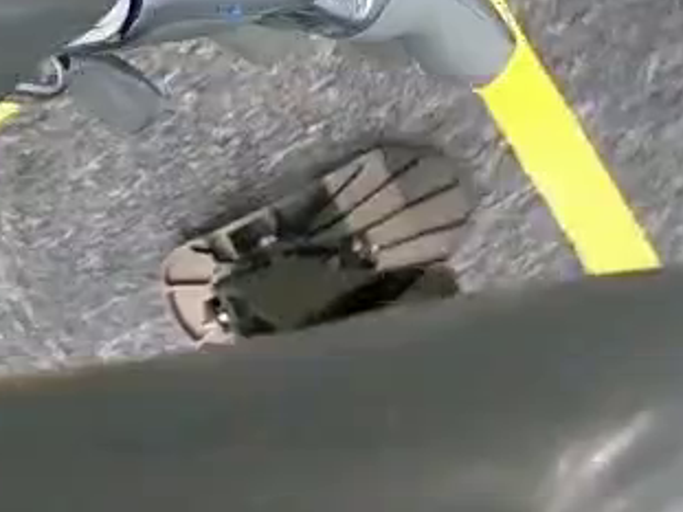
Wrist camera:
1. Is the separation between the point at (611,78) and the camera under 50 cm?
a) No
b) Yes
b
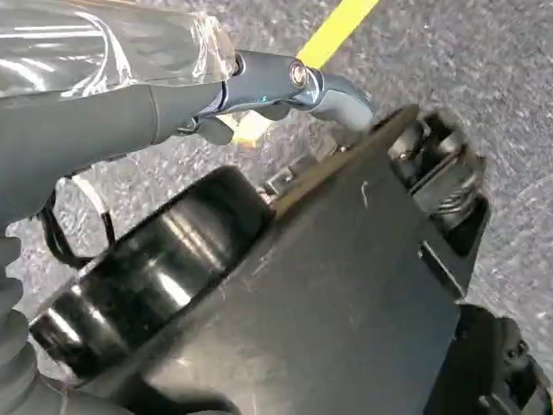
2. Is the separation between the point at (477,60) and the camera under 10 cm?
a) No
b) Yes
a
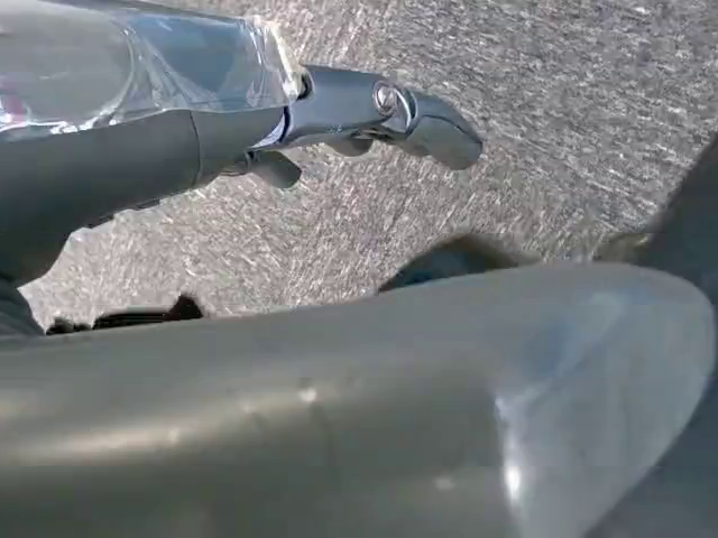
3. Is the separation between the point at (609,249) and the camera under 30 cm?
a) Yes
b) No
a
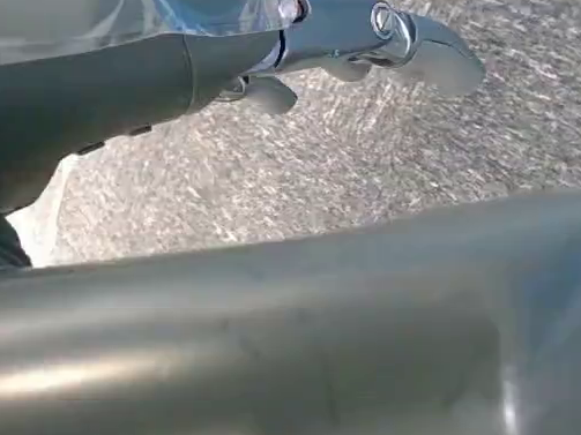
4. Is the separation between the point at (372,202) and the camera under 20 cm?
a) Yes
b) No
b
